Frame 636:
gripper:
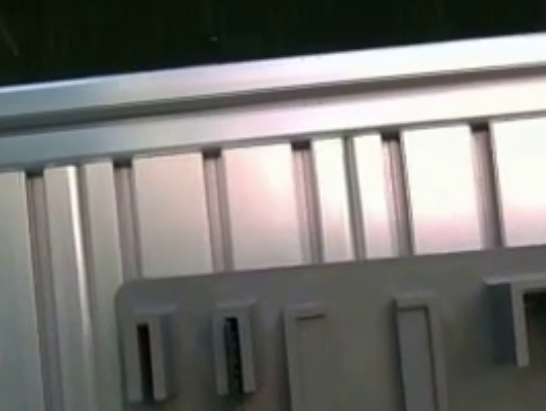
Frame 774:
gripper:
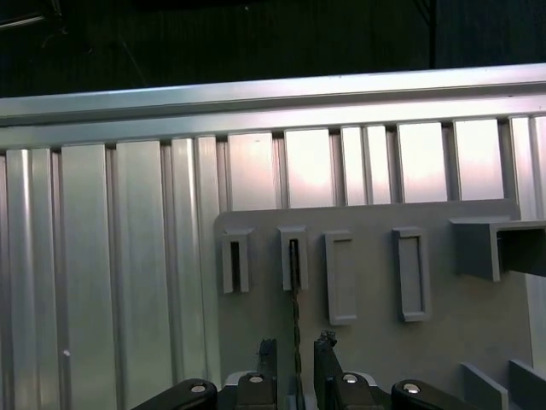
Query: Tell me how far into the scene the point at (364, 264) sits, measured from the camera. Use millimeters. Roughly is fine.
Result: 226 millimetres.
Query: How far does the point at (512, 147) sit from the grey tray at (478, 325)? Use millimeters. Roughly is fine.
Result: 126 millimetres.
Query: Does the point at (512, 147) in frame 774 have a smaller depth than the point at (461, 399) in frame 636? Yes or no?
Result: Yes.
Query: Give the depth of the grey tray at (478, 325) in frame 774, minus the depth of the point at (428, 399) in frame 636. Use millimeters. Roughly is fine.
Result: -108 millimetres.
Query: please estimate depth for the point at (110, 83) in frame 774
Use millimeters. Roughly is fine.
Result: 1043 millimetres.
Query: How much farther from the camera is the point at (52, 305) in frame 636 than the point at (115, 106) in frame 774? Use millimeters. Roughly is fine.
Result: 122 millimetres.
